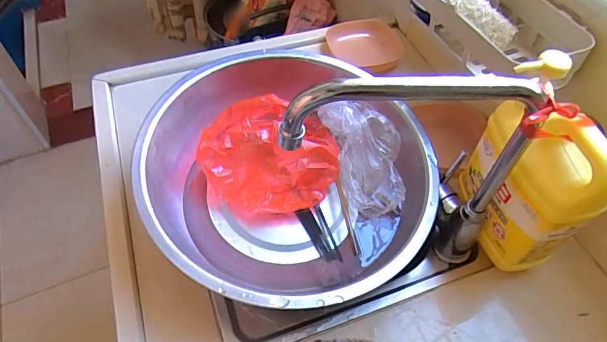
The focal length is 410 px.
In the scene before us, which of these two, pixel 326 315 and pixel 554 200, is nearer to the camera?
pixel 554 200

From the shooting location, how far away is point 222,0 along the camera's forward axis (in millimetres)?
1361

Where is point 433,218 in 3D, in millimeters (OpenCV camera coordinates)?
(159, 58, 499)

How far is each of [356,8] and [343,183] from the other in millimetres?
734

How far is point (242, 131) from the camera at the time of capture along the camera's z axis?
565 mm

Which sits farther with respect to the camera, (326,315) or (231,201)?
(231,201)

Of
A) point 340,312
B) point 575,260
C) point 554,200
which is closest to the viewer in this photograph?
point 554,200

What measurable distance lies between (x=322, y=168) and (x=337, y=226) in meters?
0.084

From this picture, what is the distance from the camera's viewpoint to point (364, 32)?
2.676 feet

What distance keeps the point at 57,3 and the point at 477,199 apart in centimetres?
267.4

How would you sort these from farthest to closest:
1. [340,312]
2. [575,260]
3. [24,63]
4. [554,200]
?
[24,63] → [575,260] → [340,312] → [554,200]

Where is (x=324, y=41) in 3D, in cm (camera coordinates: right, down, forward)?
(4.1, -25.7, 81.1)

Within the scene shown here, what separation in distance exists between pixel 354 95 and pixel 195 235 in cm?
32.4

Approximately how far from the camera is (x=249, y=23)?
1.161m

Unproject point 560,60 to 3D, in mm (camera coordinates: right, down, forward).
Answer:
(249, -107, 396)

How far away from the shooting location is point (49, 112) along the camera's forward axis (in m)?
1.808

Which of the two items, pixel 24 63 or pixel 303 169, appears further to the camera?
pixel 24 63

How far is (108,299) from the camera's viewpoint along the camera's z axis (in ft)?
4.576

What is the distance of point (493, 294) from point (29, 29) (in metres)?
2.574

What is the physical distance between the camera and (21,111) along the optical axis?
1545 mm

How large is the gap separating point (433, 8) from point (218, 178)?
1.260 ft

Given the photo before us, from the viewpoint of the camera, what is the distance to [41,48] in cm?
211.9

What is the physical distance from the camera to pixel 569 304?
511 mm
